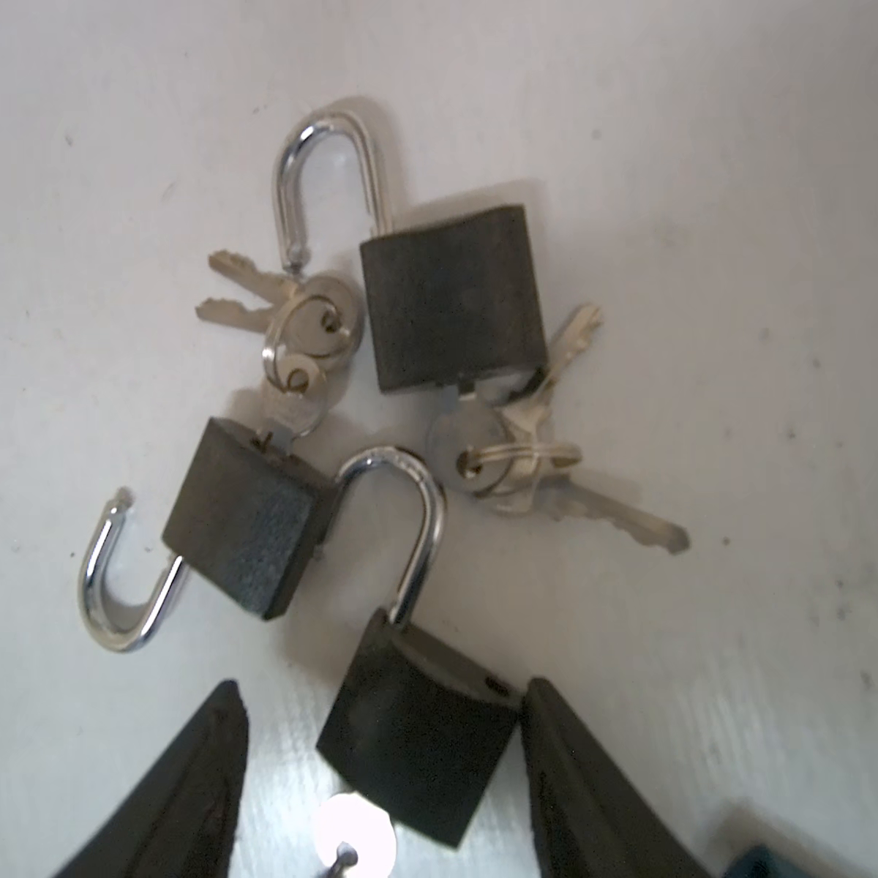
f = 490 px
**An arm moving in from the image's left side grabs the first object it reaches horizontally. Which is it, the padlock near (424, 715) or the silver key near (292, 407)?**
the silver key

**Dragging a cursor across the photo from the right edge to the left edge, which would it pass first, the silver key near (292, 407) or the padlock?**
the padlock

